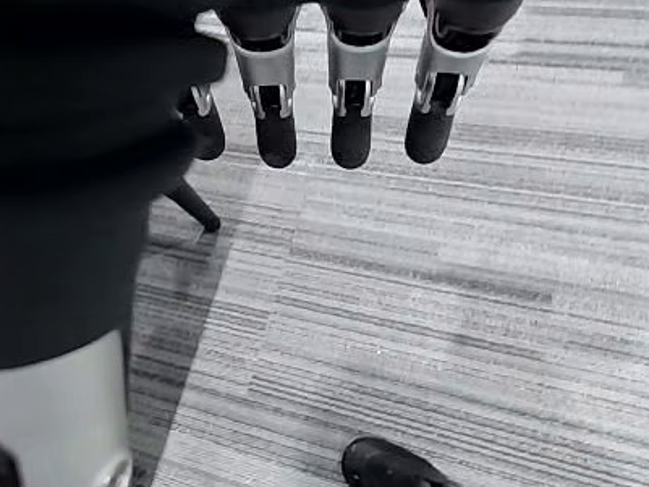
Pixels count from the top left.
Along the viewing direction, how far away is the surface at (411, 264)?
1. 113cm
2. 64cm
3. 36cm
2. 64cm
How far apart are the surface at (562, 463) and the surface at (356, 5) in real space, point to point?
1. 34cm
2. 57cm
2. 57cm
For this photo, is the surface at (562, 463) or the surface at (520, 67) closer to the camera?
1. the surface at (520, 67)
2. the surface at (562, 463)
2. the surface at (562, 463)
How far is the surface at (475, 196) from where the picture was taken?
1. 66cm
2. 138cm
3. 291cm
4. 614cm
1. 66cm
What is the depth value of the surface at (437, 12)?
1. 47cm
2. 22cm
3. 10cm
3. 10cm
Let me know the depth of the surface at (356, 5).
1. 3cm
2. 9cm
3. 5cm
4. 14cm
2. 9cm
